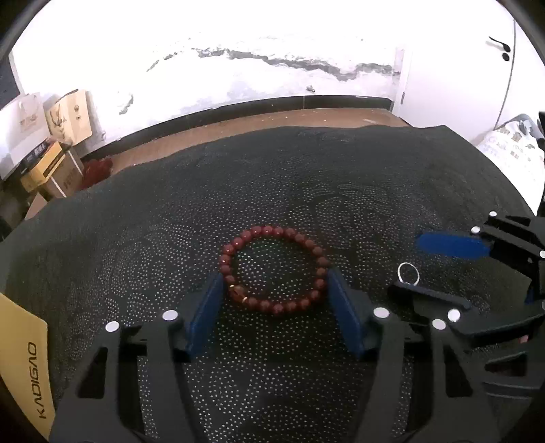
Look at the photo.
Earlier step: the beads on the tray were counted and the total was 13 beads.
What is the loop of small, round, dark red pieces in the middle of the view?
A beaded bracelet
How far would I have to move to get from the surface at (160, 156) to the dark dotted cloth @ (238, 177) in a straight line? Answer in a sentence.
The surface at (160, 156) and the dark dotted cloth @ (238, 177) are 1092 millimeters apart.
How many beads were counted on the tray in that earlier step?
13 beads
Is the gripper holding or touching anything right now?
The blue-tipped fingers in front are right at either side of the beaded bracelet, but I can't tell for sure whether they're touching it.
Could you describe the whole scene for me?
A dark red beaded bracelet lies on a black surface with pale speckles, between two blue-tipped gripper fingers. Another black mechanical gripper with a blue tip reaches in from the right, near a small silvery ring. Behind them are a worn white wall with peeling patches, some boxes on the left and a white door on the right.
